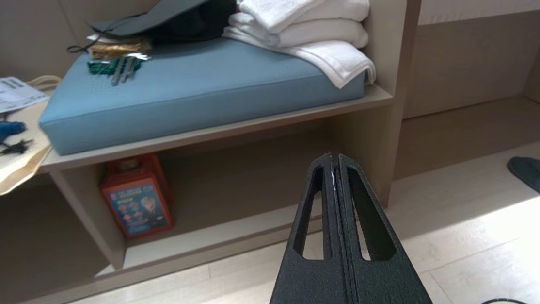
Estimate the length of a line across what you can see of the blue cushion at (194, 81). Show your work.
True span ≈ 55.2 cm
Edge pixels: (45, 110), (305, 61)
Span in pixels = √((305 - 45)² + (110 - 61)²) = 265 px
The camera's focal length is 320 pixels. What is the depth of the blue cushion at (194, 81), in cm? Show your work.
Depth = focal length · true span / span in pixels = 320 · 55.2 / 265 = 66.7 cm
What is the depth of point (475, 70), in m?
1.517
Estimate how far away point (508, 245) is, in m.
0.955
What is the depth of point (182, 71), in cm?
73.4
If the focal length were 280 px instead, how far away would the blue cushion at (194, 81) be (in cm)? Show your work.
Depth = focal length · true span / span in pixels = 280 · 55.2 / 265 = 58.3 cm
